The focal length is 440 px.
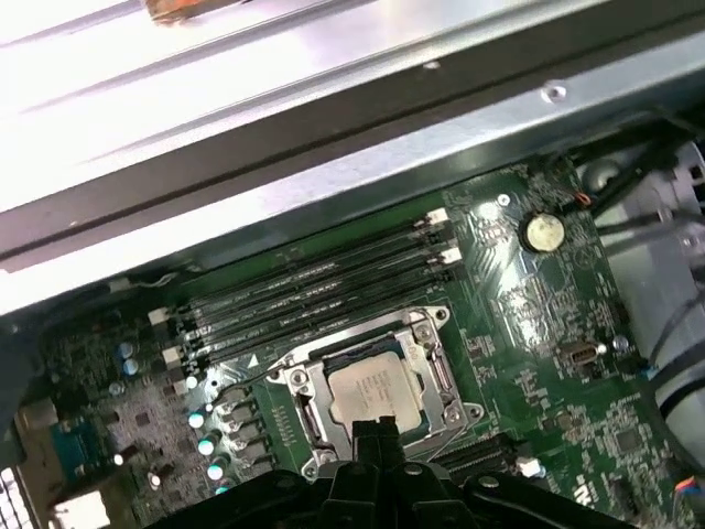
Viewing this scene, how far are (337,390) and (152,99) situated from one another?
0.197 metres

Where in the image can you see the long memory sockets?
[321, 287]

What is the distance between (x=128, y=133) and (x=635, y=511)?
0.353 m

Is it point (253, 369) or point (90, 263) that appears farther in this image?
point (253, 369)

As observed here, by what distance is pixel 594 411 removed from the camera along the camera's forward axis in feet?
0.774

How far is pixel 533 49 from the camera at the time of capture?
8.3 cm

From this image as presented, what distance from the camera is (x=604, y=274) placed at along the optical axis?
236 millimetres

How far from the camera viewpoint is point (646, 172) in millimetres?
242

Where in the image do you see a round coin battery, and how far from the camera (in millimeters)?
(540, 230), 229 millimeters

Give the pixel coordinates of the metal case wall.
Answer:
(332,165)

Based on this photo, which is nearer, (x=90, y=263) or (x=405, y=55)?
(x=90, y=263)

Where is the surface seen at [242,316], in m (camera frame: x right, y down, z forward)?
(-0.057, 0.025, 0.231)

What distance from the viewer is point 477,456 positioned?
230mm

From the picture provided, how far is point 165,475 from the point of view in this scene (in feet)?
0.743

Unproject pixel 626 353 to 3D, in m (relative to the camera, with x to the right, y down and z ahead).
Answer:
(0.150, 0.046, 0.236)

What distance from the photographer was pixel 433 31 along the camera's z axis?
25.8 centimetres

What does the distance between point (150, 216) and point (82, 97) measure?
0.224 meters

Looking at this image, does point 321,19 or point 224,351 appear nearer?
point 224,351

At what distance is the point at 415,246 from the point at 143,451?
0.594ft

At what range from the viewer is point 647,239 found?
0.251 metres
